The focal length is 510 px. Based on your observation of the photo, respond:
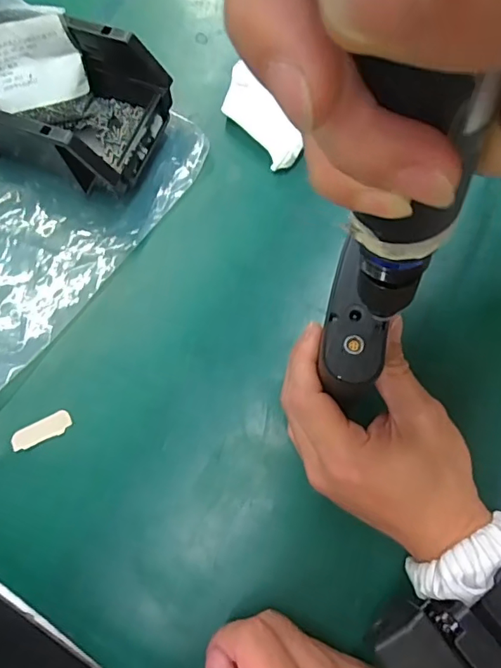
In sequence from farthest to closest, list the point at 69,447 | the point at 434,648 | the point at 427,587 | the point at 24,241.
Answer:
the point at 24,241, the point at 69,447, the point at 427,587, the point at 434,648

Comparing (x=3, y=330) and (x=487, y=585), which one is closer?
(x=487, y=585)

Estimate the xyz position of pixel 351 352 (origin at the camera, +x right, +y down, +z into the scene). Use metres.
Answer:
(0.047, 0.009, 0.238)

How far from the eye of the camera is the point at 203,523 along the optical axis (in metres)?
0.317

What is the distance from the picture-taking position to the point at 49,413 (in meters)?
0.344

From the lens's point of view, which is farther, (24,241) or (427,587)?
(24,241)

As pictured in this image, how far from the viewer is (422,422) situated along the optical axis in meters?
0.263

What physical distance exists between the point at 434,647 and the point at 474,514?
2.61 inches

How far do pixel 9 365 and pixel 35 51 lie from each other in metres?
0.237

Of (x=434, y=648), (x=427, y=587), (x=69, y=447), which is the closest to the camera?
(x=434, y=648)

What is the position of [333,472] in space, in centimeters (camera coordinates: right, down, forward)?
(4.1, 6.9, 25.3)

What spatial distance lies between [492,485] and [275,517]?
0.448 ft

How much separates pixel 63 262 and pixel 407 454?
0.281 metres

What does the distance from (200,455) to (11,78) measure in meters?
0.323

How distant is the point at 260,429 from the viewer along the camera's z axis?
1.099ft

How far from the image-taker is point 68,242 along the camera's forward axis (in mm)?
389

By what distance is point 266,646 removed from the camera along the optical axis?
0.802 feet

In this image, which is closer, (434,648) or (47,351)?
(434,648)

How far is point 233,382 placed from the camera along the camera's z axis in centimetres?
34.5

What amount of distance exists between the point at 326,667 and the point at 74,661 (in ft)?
0.492

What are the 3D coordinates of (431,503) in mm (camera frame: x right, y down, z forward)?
(91, 85, 256)

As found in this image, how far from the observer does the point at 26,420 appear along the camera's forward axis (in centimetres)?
34.2

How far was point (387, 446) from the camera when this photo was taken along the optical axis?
0.253 metres
